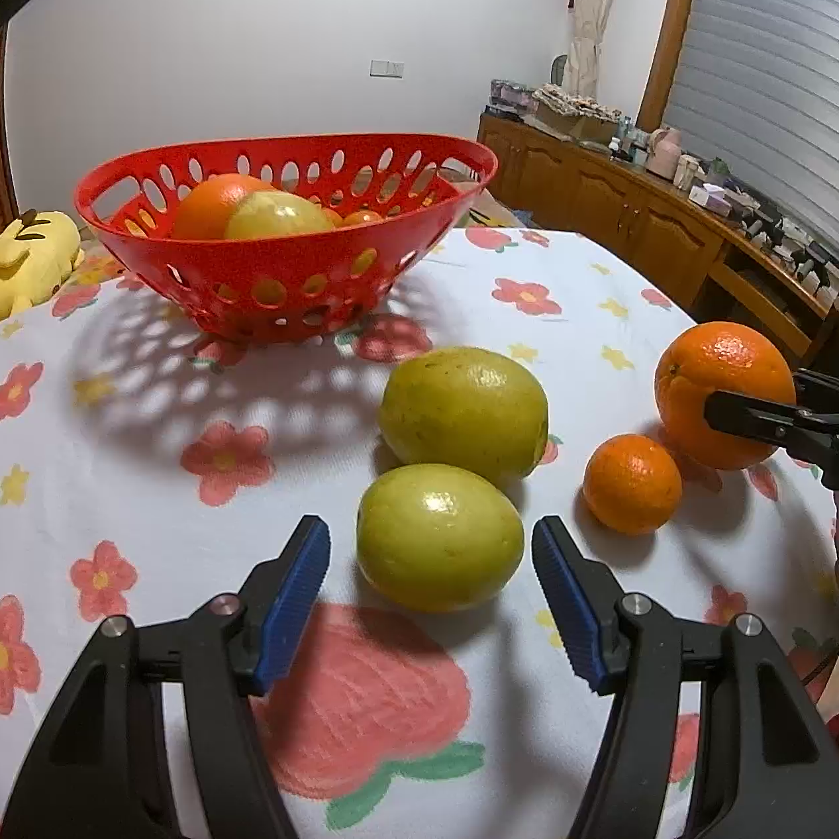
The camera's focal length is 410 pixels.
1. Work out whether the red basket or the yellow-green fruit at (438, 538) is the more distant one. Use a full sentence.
Of the red basket and the yellow-green fruit at (438, 538), the more remote from the camera is the red basket.
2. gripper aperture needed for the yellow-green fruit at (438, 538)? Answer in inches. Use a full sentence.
The yellow-green fruit at (438, 538) has a width of 2.0in.
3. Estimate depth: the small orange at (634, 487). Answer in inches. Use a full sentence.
The estimated depth of the small orange at (634, 487) from the camera is 5.7in.
